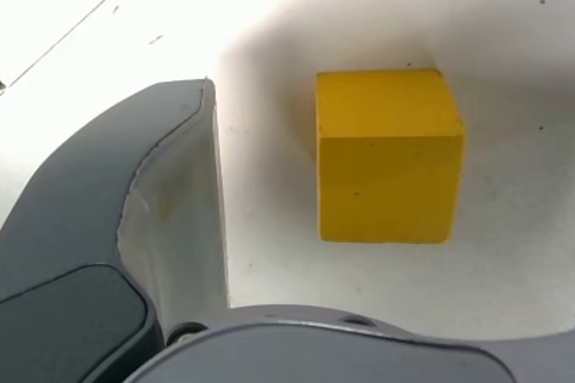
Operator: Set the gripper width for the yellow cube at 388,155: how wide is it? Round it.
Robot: 4 centimetres
